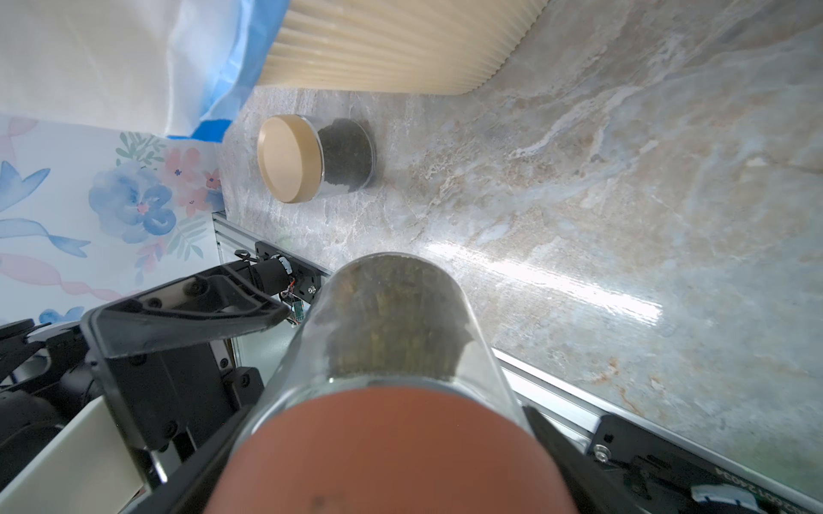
What vertical offset, in the gripper frame, lies between the jar at x=315, y=154 and the gripper's approach axis? I need it in centimeters. -> up 5 centimeters
How far must the end effector move forward until its tips are level with the jar at x=315, y=154? I need it in centimeters. -> approx. 23 centimeters
How far is the jar at x=315, y=154 displaced sideways from the gripper fingers? I need it in centimeters. -> left 8 centimeters
